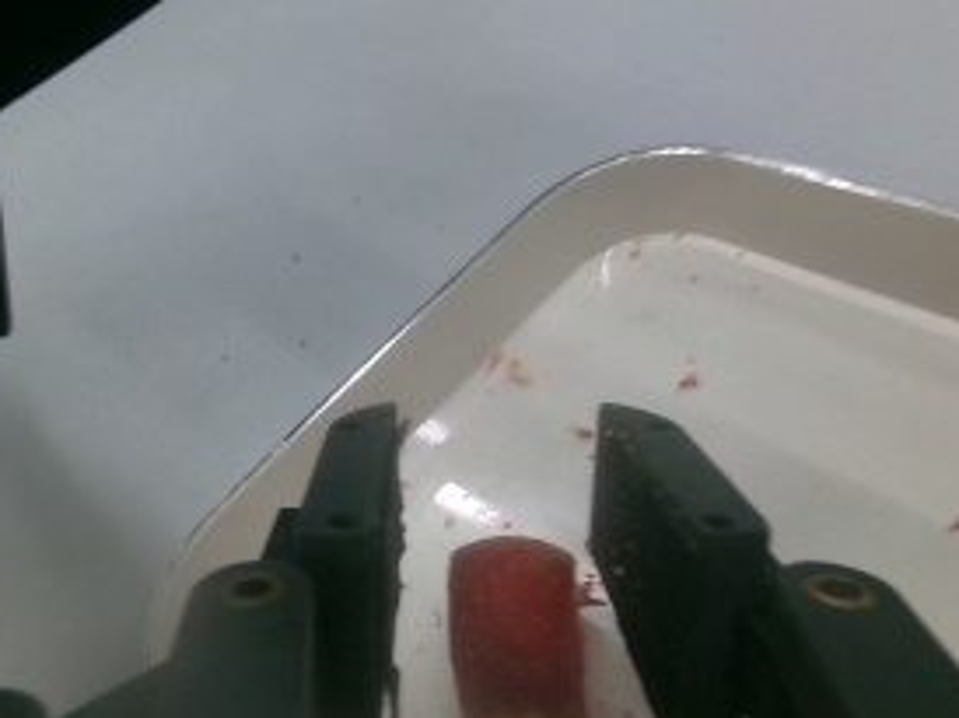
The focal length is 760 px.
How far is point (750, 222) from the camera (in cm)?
15.4
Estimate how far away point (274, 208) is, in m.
0.23
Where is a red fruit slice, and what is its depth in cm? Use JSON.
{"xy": [516, 607], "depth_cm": 10.7}
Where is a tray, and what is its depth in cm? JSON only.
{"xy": [901, 355], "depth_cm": 13.2}
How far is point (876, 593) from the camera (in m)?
0.06
